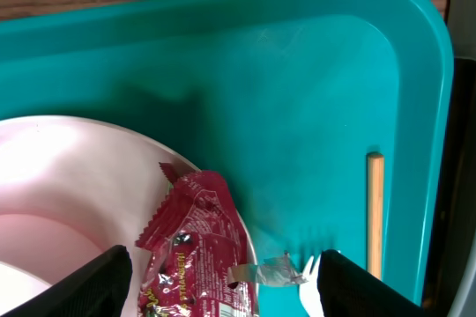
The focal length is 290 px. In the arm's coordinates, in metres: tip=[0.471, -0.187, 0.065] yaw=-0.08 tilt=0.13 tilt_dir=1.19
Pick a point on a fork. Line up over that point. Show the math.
Fork: pixel (309, 296)
Spot straight below the gripper: (221, 223)
Gap right in the image ≈ 0.056 m
Gap up in the image ≈ -0.076 m
Image right, in the arm's axes = (cos(yaw), sin(yaw)) = (cos(-0.08), sin(-0.08)) = (0.997, -0.080)
Image up, in the arm's axes = (-sin(yaw), cos(yaw)) = (0.080, 0.997)
Move = gap right × image right + gap up × image up = 0.056 × (0.997, -0.080) + (-0.076) × (0.080, 0.997) = (0.050, -0.080) m
Goal = tip + move = (0.471, -0.187) + (0.050, -0.080) = (0.521, -0.267) m
Distance to move = √(0.050² + (-0.080)²) = 0.094 m
Lined up before moving (within 0.02 m)? 0.094 ≥ 0.02, so no
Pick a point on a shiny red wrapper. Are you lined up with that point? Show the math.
Shiny red wrapper: pixel (192, 237)
Spot straight below the gripper: (221, 223)
Gap right in the image ≈ -0.012 m
Gap up in the image ≈ -0.004 m
Image right, in the arm's axes = (cos(yaw), sin(yaw)) = (cos(-0.08), sin(-0.08)) = (0.997, -0.080)
Image up, in the arm's axes = (-sin(yaw), cos(yaw)) = (0.080, 0.997)
Move = gap right × image right + gap up × image up = -0.012 × (0.997, -0.080) + (-0.004) × (0.080, 0.997) = (-0.012, -0.003) m
Goal = tip + move = (0.471, -0.187) + (-0.012, -0.003) = (0.459, -0.190) m
Distance to move = √((-0.012)² + (-0.003)²) = 0.012 m
Lined up (within 0.02 m)? 0.012 < 0.02, so yes
